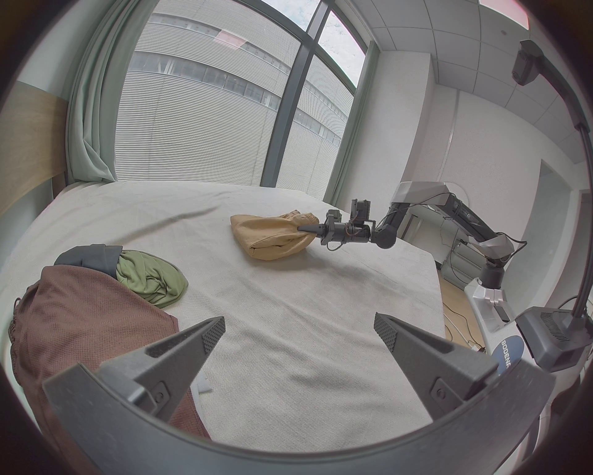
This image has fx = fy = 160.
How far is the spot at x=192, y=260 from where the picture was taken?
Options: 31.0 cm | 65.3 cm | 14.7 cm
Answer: 31.0 cm
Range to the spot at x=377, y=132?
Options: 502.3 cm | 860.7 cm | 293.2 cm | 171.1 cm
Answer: 171.1 cm
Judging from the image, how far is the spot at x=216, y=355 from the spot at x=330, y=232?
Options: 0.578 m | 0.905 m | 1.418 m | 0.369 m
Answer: 0.369 m
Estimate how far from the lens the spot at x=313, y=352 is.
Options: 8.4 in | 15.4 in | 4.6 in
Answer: 8.4 in
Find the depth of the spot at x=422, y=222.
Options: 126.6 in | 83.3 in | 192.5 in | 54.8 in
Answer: 83.3 in
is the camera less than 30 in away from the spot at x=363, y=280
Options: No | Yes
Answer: Yes
